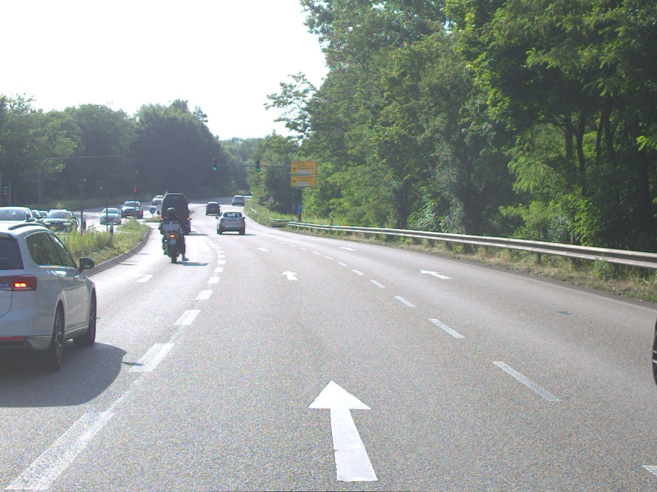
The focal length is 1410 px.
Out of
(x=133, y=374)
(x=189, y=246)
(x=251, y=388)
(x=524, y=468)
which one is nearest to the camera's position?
(x=524, y=468)

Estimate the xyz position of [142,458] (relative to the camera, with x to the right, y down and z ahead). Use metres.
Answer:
(-1.16, 1.32, 8.78)

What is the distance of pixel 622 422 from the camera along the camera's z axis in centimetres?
1048

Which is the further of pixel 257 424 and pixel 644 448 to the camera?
pixel 257 424

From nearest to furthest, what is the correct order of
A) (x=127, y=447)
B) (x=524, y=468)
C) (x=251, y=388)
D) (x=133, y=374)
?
1. (x=524, y=468)
2. (x=127, y=447)
3. (x=251, y=388)
4. (x=133, y=374)

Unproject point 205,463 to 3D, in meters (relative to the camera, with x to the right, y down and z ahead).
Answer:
(-0.76, 1.35, 8.74)

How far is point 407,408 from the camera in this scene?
36.8 feet

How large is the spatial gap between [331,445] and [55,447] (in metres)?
1.84

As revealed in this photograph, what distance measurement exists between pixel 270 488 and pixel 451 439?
2.12 m

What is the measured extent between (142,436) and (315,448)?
136cm

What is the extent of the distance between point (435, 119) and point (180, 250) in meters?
18.1

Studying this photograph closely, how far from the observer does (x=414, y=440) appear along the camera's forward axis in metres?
9.66

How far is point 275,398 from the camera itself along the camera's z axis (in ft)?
38.8

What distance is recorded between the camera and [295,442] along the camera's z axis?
31.2 ft

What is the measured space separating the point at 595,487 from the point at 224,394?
4764 mm

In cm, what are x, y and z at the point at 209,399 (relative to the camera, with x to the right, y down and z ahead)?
(-99, 127, 1171)

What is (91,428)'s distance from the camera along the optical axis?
10.2 metres

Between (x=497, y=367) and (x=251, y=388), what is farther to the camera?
(x=497, y=367)

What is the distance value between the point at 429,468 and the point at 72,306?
6177 mm

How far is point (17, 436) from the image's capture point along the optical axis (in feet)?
32.2

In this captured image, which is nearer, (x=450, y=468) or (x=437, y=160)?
(x=450, y=468)

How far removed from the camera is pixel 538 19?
29236 mm

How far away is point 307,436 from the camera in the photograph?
984cm
